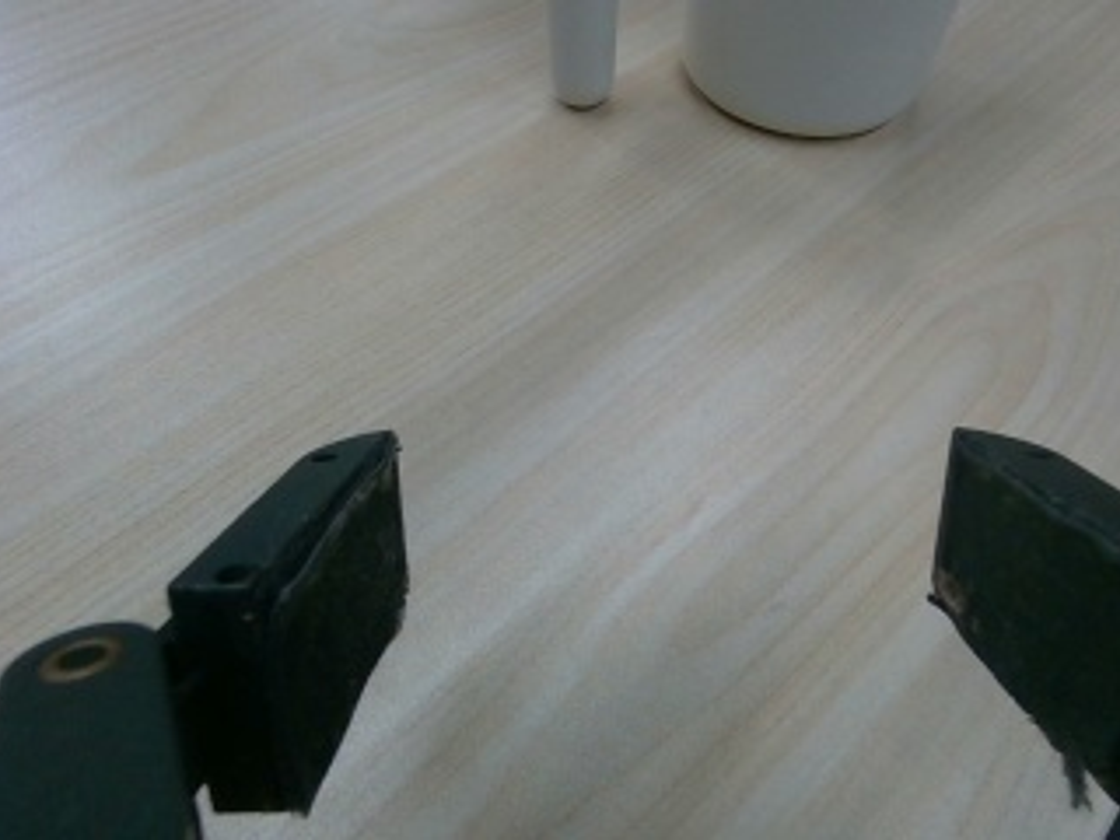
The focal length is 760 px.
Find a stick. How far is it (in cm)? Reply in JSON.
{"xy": [579, 54], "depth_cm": 20.0}
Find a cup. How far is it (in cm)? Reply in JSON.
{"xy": [817, 61], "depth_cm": 19.4}
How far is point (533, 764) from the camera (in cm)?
11.9
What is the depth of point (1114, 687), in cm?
6.8
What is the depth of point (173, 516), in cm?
13.9
